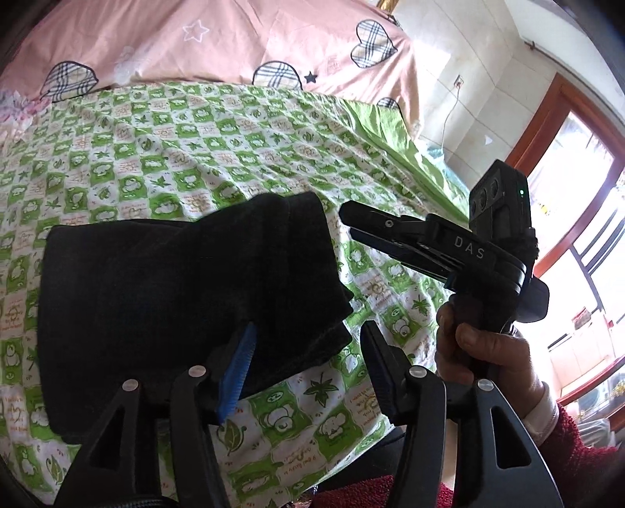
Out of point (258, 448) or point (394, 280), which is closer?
point (258, 448)

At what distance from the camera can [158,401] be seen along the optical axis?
61 millimetres

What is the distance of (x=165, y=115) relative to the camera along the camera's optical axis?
31.9cm

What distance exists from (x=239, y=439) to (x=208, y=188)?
27.7 centimetres

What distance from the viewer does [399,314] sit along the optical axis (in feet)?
0.83

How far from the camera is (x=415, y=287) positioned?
0.28 metres

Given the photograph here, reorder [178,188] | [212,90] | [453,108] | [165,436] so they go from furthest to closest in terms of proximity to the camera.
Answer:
1. [453,108]
2. [212,90]
3. [178,188]
4. [165,436]

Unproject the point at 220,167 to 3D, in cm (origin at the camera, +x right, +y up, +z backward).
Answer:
(-12.5, 13.8, -31.5)

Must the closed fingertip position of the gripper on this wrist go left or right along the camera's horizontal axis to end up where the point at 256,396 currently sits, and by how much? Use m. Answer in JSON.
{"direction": "left", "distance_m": 0.039}

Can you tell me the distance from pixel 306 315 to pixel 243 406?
88mm

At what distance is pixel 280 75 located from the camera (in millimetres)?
499

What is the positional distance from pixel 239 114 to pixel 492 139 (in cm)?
200.3

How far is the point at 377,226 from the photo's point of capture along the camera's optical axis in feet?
0.50

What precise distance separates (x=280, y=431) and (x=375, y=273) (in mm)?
205

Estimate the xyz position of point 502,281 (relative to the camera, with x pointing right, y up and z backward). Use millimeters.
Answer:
(113, -11, -104)

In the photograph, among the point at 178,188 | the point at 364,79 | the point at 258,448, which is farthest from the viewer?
the point at 364,79

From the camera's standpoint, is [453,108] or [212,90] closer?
[212,90]

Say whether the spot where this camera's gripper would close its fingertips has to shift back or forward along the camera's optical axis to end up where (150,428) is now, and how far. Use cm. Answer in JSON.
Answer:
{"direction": "back", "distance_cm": 7.8}

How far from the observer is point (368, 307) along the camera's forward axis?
0.825 ft

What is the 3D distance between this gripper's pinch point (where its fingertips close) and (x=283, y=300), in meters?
0.03

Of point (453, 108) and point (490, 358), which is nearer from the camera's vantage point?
point (490, 358)

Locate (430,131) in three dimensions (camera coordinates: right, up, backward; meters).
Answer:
(0.800, 0.845, -1.245)

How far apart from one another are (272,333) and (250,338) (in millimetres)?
42

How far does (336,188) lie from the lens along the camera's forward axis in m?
0.37

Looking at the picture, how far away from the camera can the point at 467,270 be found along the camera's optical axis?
0.376 feet

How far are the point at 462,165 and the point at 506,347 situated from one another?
2.13 meters

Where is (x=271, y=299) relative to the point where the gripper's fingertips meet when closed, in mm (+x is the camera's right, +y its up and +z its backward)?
(-22, 12, -16)
